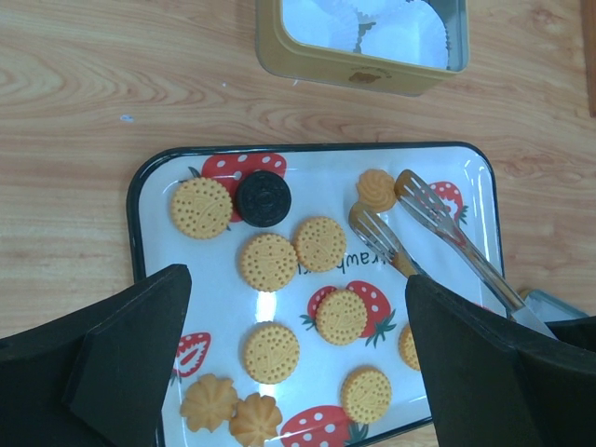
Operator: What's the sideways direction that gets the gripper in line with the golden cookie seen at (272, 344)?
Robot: left
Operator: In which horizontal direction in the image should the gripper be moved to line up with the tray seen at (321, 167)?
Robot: right
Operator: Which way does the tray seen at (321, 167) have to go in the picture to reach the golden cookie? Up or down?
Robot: down
